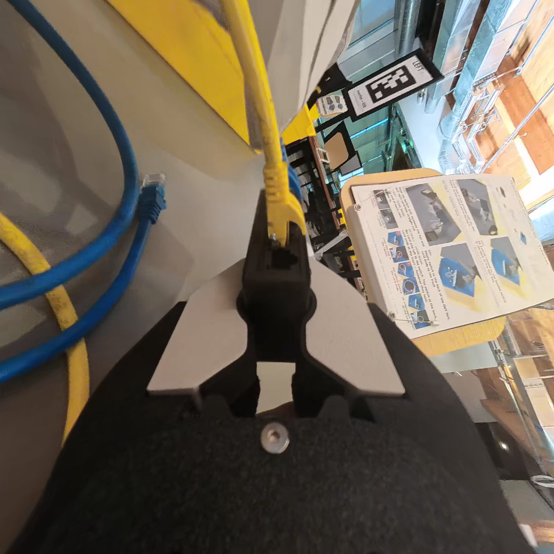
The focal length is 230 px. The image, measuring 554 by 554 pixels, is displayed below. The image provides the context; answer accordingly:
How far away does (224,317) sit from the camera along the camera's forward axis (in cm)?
8.5

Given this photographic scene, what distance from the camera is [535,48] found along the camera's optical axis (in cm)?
286.6

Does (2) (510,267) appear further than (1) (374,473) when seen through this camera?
Yes

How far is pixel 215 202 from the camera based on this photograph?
0.233 m

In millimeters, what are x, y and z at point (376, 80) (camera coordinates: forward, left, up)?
(950, -406, 803)

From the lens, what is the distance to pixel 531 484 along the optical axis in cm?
460.4

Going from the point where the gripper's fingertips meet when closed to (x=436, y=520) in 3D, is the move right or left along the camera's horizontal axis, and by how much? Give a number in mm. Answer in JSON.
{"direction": "right", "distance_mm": 28}

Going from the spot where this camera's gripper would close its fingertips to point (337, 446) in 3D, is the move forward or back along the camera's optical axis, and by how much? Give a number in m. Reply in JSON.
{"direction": "back", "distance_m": 0.095}

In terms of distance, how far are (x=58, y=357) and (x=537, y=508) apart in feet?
25.210

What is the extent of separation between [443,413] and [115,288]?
0.428ft

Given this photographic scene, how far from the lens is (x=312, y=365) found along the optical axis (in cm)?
6.9

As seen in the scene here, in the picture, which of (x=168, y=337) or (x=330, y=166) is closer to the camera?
(x=168, y=337)

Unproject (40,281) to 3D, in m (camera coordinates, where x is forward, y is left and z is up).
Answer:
(0.076, 0.078, -0.002)

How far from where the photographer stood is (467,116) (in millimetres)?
3619

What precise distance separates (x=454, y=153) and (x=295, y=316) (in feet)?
19.155

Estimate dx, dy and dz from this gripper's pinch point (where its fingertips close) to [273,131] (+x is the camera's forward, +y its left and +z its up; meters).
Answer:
(-0.066, 0.000, 0.039)

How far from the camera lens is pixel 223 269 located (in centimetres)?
21.1

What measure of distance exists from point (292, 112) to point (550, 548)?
7.305 metres

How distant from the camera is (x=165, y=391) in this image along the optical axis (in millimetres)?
62

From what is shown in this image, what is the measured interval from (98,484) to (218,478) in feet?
0.071

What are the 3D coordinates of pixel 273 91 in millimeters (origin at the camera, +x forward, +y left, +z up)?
(76, 1, 61)

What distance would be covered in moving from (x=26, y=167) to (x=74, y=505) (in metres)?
0.124

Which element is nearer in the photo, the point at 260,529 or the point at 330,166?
the point at 260,529

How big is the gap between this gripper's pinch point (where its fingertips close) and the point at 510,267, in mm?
543

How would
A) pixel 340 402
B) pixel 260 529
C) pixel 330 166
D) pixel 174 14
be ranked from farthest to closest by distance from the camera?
pixel 330 166
pixel 174 14
pixel 340 402
pixel 260 529

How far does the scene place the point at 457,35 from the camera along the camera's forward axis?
326.4cm

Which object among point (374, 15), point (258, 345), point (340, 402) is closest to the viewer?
point (340, 402)
